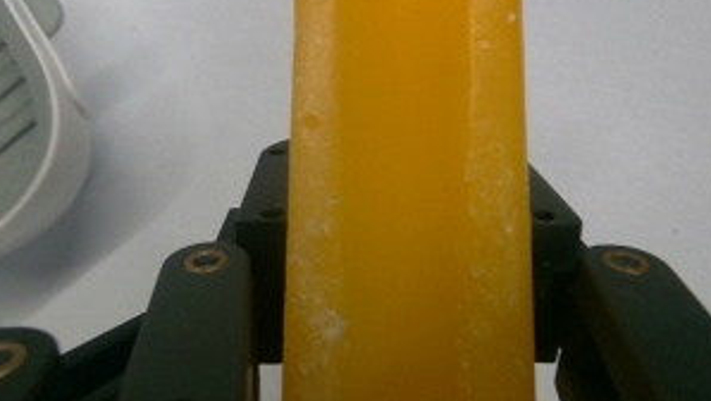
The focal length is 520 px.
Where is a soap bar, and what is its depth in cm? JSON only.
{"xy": [411, 399], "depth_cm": 6.9}
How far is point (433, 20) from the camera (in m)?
0.076
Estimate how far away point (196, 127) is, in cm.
21.7
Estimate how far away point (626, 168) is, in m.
0.216
